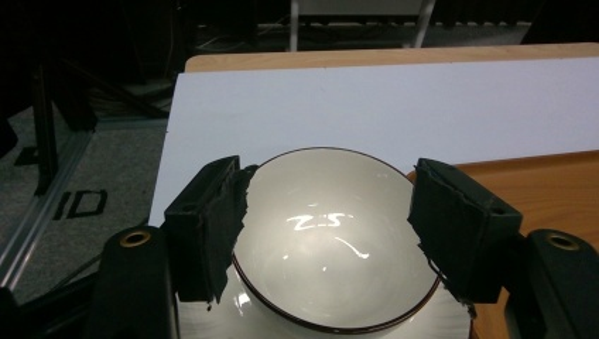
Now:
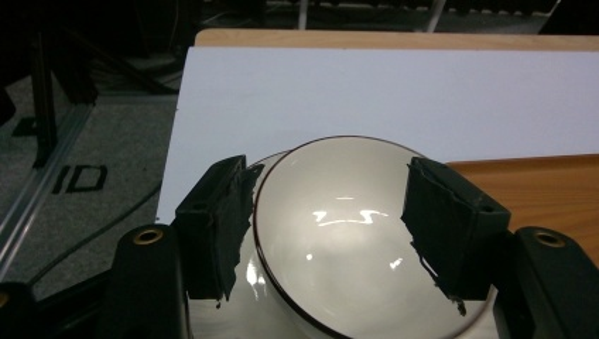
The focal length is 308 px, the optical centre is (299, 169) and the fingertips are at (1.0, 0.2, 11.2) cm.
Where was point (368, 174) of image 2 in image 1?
[342, 183]
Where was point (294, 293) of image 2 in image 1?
[274, 296]
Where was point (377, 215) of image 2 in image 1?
[352, 219]
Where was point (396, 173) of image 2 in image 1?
[368, 182]
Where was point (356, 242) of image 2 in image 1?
[333, 246]
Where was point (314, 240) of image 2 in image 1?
[293, 245]
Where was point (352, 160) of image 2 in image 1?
[326, 170]
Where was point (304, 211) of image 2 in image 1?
[283, 216]
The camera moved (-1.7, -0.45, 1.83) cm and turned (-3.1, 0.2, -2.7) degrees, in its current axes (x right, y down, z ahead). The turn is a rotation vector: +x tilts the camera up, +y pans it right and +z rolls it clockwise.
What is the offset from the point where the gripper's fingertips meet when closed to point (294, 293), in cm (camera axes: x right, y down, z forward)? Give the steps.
Same point in image 1: (274, 296)
Lens distortion: small
With the camera's turn undone = (274, 296) rotated by (3.1, -0.2, 2.7) degrees = (268, 276)
Disparity in x = 268 - 294 = -26 px
Pixels from centre = 268 - 299 = -31 px
Depth = (focal length * move right - pixels from centre * move ahead) / disparity = (308 * (-1.7) - (-31) * 1.83) / (-26) = (-523.6 - (-56.73)) / (-26) = -466.87 / (-26) = 18.0 cm
Right of the camera = (x - centre x) * depth / focal length = (294 - 299) * 18.0 / 308 = -0.3 cm
Down from the camera = (y - centre y) * depth / focal length = (293 - 169) * 18.0 / 308 = 7.2 cm
Offset = (right, down, depth) - fingertips = (-0.3, 7.2, 18.0) - (1.0, 0.2, 11.2) = (-1.3, 7.0, 6.8) cm
Between the fingers? no
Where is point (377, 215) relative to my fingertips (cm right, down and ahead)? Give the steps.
Same point in image 1: (352, 219)
Lens distortion: small
With the camera's turn undone = (352, 219) rotated by (3.1, -0.2, 2.7) degrees = (348, 204)
Disparity in x = 348 - 377 = -29 px
Pixels from centre = 348 - 299 = 49 px
Depth = (focal length * move right - pixels from centre * move ahead) / disparity = (308 * (-1.7) - 49 * 1.83) / (-29) = (-523.6 - 89.67) / (-29) = -613.27 / (-29) = 21.1 cm
Right of the camera = (x - centre x) * depth / focal length = (377 - 299) * 21.1 / 308 = 5.3 cm
Down from the camera = (y - centre y) * depth / focal length = (215 - 169) * 21.1 / 308 = 3.2 cm
Offset = (right, down, depth) - fingertips = (5.3, 3.2, 21.1) - (1.0, 0.2, 11.2) = (4.3, 3.0, 9.9) cm
Between the fingers? no
